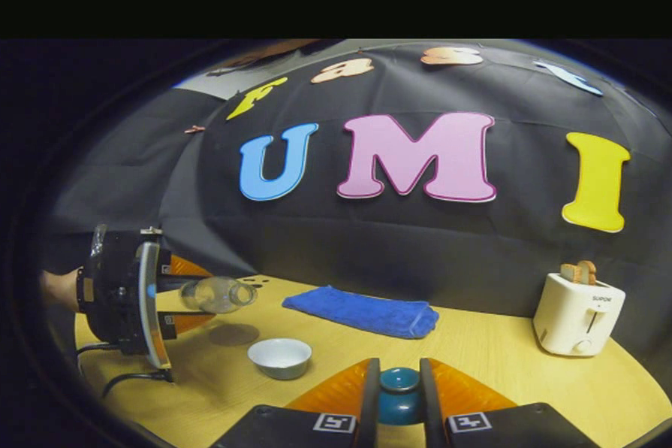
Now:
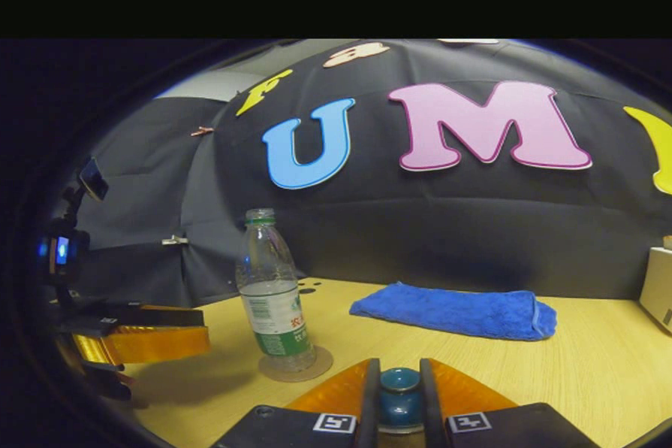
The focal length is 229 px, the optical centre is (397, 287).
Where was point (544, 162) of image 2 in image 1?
[450, 196]
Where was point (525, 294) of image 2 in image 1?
[423, 304]
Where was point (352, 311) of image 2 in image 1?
[283, 304]
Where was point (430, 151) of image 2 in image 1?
[361, 181]
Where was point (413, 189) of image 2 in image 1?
[344, 211]
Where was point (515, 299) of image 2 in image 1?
[412, 307]
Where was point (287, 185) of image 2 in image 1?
[251, 196]
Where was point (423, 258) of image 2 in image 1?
[346, 268]
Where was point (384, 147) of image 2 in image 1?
[330, 172]
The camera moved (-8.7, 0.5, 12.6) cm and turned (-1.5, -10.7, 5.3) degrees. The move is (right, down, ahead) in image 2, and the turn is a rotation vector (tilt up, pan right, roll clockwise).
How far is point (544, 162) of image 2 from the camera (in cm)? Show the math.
Same point in image 1: (450, 196)
Lens distortion: too large to triangulate
Estimated depth ≈ 27.3 cm
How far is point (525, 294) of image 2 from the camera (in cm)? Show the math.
Same point in image 1: (423, 304)
Lens distortion: too large to triangulate
Estimated depth ≈ 37.9 cm
